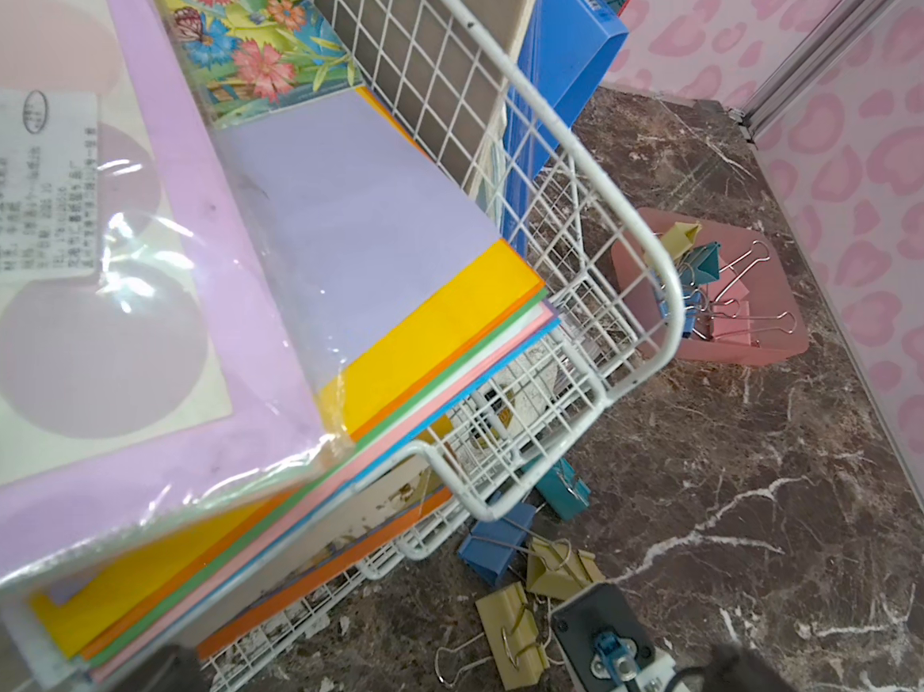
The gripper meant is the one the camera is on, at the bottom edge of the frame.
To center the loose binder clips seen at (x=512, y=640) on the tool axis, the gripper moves 37 mm right and 195 mm down.
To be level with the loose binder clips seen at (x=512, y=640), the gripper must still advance 158 mm.
